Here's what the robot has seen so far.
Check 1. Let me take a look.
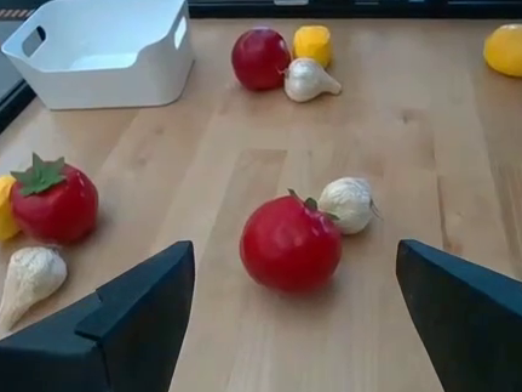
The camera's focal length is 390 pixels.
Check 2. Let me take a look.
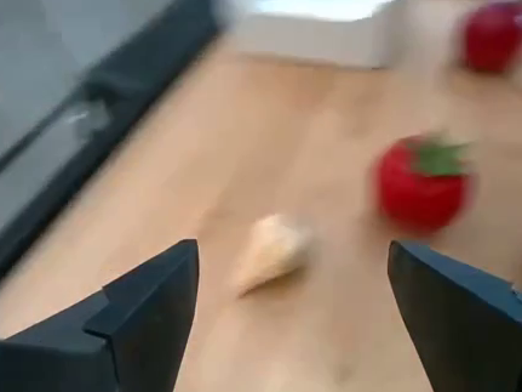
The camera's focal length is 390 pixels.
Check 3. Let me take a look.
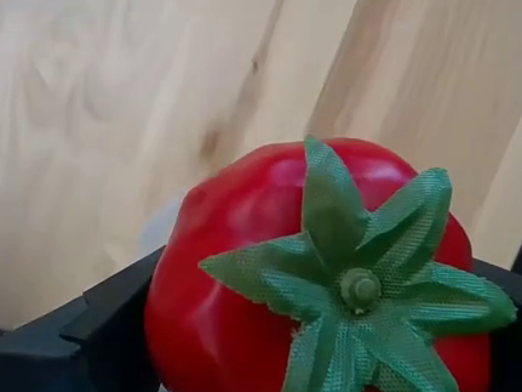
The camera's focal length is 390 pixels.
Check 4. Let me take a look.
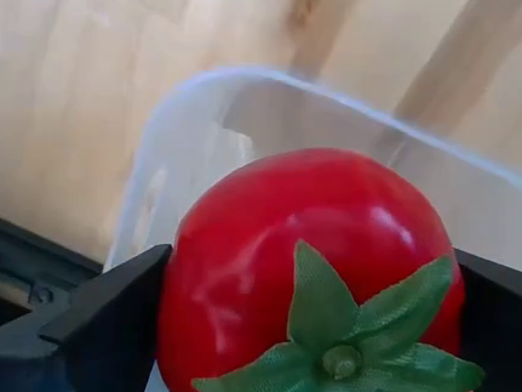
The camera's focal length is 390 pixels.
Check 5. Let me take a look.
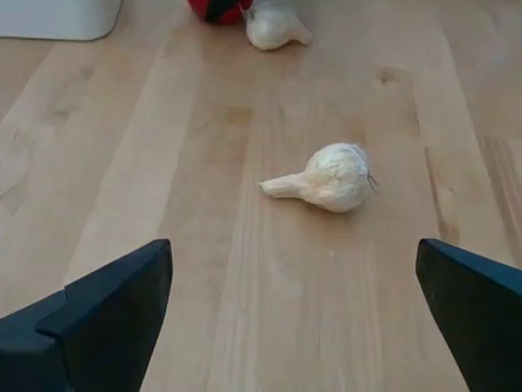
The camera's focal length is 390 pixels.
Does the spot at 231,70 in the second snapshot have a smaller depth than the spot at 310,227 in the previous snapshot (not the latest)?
No.
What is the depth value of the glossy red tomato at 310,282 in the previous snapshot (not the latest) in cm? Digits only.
6.7
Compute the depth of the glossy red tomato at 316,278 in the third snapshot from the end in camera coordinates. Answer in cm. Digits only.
6.5
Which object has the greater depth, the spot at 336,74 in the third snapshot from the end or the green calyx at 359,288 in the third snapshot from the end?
spot at 336,74 in the third snapshot from the end
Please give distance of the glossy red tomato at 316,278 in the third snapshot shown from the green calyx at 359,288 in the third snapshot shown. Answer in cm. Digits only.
0.7
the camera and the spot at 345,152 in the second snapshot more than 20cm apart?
Yes.
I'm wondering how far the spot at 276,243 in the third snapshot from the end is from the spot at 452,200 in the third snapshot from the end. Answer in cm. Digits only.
24.9
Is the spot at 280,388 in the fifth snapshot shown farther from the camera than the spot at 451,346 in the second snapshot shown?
Yes.
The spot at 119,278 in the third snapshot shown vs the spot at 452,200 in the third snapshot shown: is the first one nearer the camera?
Yes.
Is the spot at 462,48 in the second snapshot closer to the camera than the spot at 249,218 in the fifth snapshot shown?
No.
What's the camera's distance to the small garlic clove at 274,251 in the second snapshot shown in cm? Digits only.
26.5
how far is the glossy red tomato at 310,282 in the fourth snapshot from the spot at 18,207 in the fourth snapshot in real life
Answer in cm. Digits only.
18.8
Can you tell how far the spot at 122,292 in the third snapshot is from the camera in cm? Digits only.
7.5
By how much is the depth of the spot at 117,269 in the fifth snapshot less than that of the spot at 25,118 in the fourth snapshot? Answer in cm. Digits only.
9.2
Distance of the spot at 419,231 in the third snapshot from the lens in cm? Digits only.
6.7
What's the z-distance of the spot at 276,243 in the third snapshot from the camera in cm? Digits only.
6.4
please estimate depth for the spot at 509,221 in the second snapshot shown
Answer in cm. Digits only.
30.1
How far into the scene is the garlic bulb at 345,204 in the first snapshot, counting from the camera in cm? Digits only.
29.5
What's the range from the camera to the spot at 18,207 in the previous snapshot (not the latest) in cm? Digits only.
20.0
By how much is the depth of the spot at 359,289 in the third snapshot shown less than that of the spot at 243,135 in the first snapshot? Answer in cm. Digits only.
35.4
